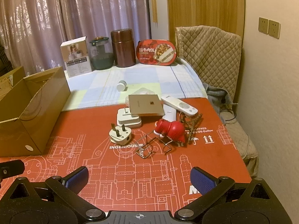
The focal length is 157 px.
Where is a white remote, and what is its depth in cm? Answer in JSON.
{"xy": [180, 106], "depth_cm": 43.5}
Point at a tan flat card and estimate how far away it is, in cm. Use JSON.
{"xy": [146, 106], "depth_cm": 42.5}
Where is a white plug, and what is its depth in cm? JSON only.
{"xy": [120, 135], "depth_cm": 37.3}
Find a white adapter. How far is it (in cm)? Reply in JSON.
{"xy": [128, 119], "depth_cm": 40.0}
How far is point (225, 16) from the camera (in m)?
0.634
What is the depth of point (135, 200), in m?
0.268
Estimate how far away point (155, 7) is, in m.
0.892
